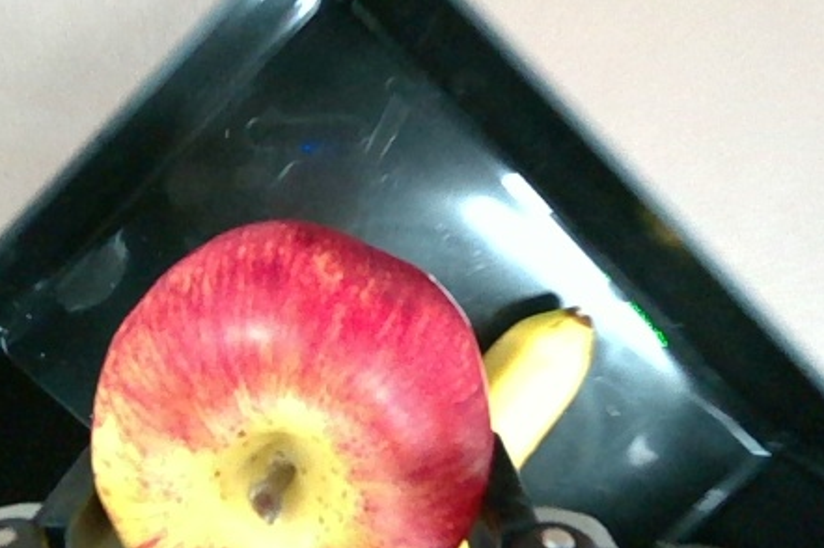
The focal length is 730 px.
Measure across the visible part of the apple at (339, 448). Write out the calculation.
Real span ~ 7.0 cm
Opposite edges: (101, 369), (481, 496)
Apparent span = sqrt((481 - 101)**2 + (496 - 369)**2) = 401 px
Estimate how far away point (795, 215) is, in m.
0.331
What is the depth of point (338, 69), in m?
0.315
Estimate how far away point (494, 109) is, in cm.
27.6
